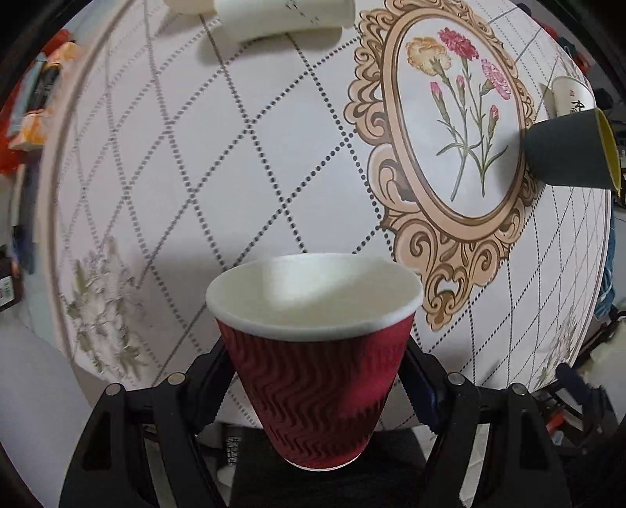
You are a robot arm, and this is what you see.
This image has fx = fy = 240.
- Estimate the distance from the camera to the point at 439,291. Give it in metres. Answer in JSON.
- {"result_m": 0.179}
- How far off is the point at 487,288 from whoever took this picture in metres? Answer in JSON.
- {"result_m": 0.183}
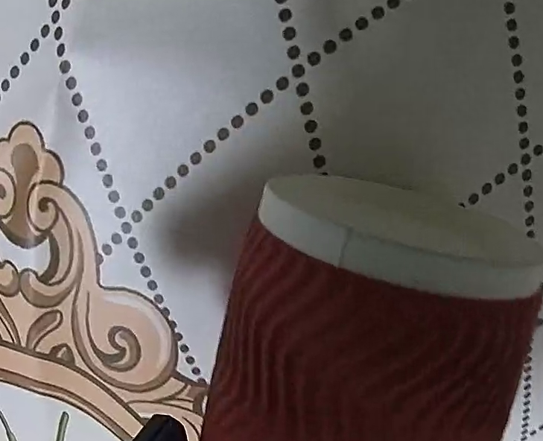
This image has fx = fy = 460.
- Estimate the distance from the camera to the point at 375,439. Give it in metres. Answer in JSON.
- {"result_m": 0.071}
- How far off is the point at 488,193 from whoever took this picture in metres? Answer in JSON.
- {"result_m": 0.123}
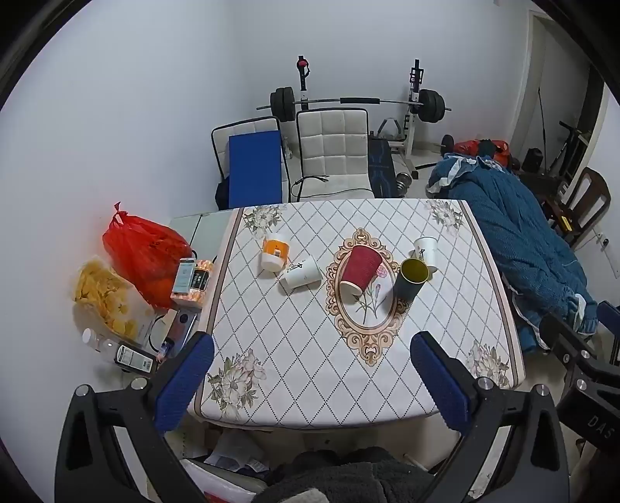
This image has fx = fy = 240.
- Estimate the distance from the camera to the point at 240,128. Give it in metres. Answer in JSON.
- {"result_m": 1.174}
- How far off is the point at 462,179 from whoever took this picture in metres? Answer in JSON.
- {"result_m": 1.498}
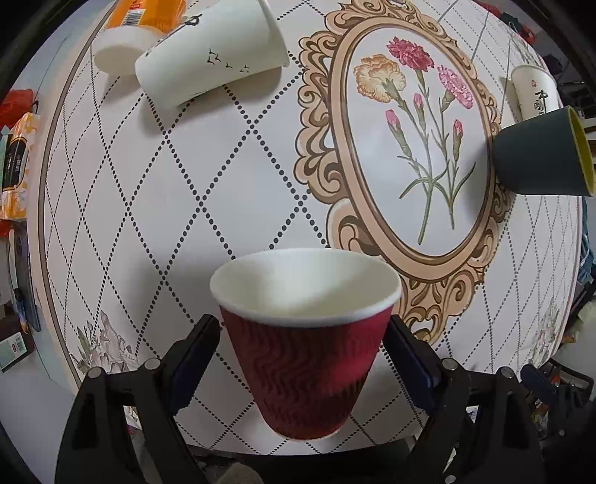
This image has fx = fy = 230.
- Estimate the distance from the camera to the point at 482,175. Give it in metres. Answer in JSON.
- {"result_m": 0.152}
- How far off is the point at 319,447 from whoever took this picture in metres? Answer in JSON.
- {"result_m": 0.186}
